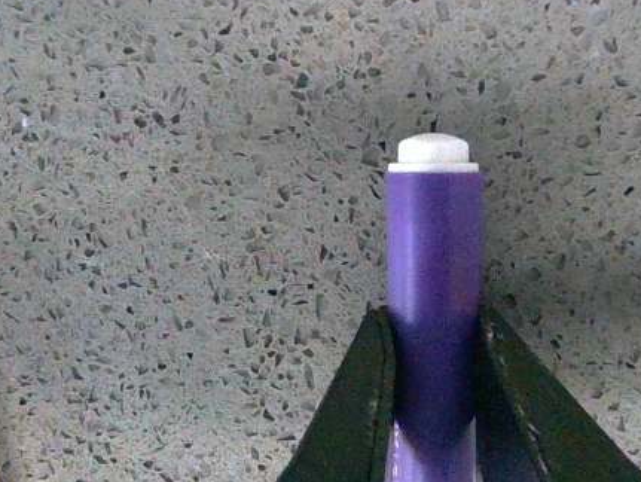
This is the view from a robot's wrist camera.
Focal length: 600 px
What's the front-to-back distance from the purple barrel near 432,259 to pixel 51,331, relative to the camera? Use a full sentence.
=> The difference in camera distance, pixel 51,331 minus the purple barrel near 432,259, is 3.7 centimetres.
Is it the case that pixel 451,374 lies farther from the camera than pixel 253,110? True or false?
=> False.
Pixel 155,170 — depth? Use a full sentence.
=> The camera is separated from pixel 155,170 by 11.9 centimetres.
